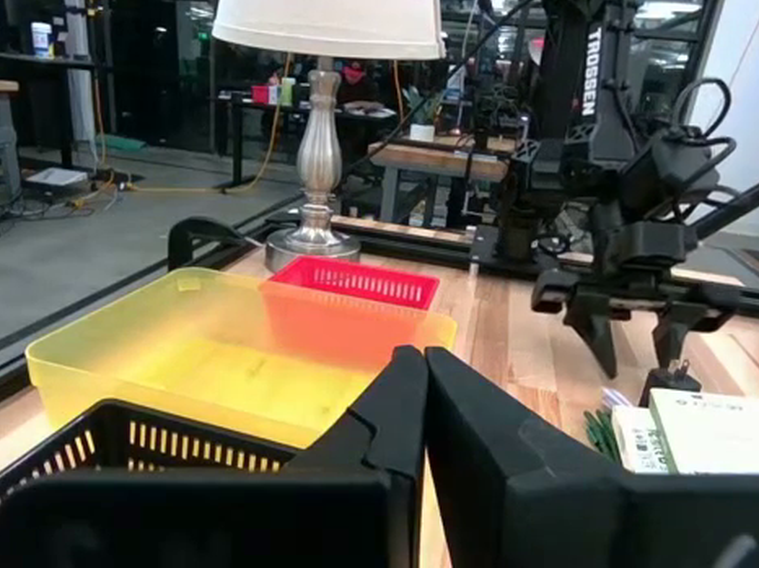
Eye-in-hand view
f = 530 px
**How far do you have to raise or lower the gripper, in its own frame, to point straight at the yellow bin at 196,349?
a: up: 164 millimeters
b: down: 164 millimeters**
b

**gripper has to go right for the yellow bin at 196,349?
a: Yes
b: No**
b

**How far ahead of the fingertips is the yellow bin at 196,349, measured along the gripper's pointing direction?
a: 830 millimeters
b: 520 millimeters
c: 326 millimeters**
c

